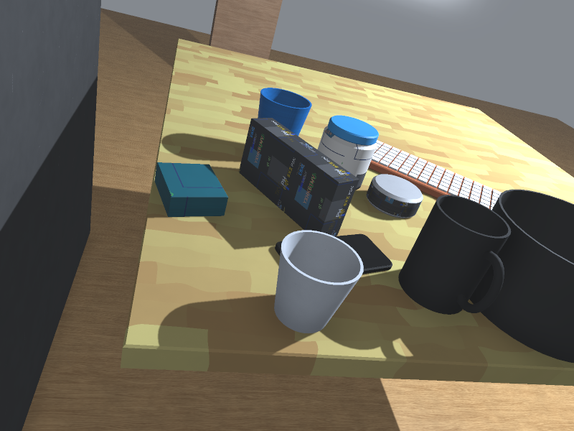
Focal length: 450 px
How much further away from here is the box near column 297, row 177 than the mug near column 455, row 256 in millimeters? Leave out the unit.

104

what depth is the spot at column 300, row 119 at
Give it in millimeters. Leave out the unit.

710

depth check: the can near column 394, row 196 beyond the cup near column 308, row 294? True or false?

True

